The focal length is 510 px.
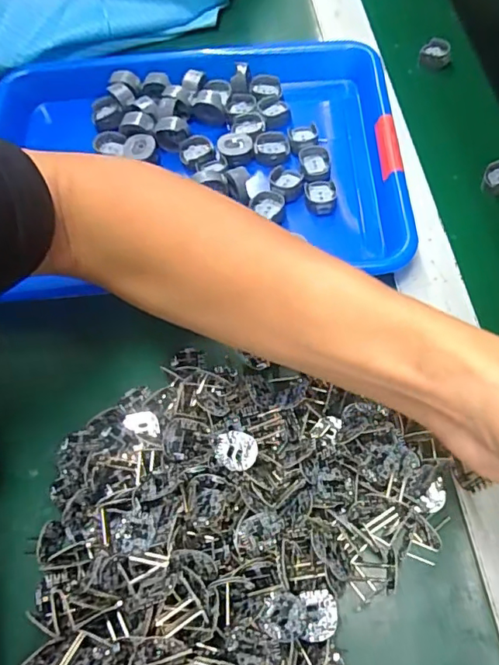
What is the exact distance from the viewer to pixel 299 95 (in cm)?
48.7

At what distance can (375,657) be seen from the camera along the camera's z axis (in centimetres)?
24.9

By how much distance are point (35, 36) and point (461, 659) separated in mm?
605

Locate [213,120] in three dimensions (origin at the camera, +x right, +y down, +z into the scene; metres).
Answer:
(-0.023, -0.179, 0.477)

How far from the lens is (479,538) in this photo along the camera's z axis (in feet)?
0.886

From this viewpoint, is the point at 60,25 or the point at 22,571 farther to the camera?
the point at 60,25

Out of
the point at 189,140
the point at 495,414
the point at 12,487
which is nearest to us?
the point at 495,414

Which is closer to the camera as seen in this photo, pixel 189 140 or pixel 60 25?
pixel 189 140

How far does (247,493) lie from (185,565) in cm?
5.3

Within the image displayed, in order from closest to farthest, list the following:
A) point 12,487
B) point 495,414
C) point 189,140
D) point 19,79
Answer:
point 495,414 < point 12,487 < point 189,140 < point 19,79

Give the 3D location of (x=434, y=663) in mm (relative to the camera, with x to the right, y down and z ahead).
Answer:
(100, 177, 241)

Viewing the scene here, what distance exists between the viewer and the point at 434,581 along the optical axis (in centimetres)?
26.3

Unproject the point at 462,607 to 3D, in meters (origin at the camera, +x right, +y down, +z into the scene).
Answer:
(0.120, 0.155, 0.253)

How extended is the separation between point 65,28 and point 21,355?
0.326 meters

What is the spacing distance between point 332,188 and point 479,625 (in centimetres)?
31.8

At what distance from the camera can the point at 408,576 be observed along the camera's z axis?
0.880ft

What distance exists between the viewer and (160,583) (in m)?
0.263

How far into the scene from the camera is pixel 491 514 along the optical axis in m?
0.275

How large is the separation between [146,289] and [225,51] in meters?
0.300

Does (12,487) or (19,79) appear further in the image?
(19,79)

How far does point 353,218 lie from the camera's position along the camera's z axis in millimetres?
402

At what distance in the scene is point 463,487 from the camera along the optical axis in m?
0.284

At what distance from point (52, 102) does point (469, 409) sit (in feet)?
1.552
